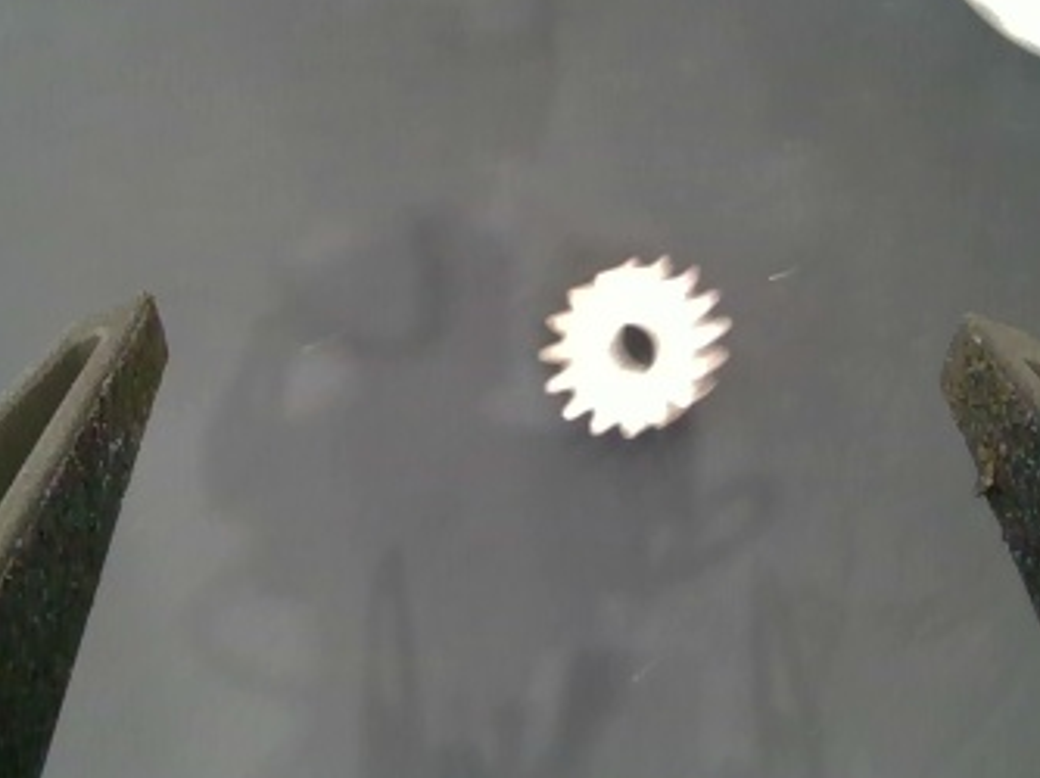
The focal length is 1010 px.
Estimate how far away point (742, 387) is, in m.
0.284
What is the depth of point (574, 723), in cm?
29.3
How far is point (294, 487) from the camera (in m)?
0.277
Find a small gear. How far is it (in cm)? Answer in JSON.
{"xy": [639, 353], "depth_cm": 26.3}
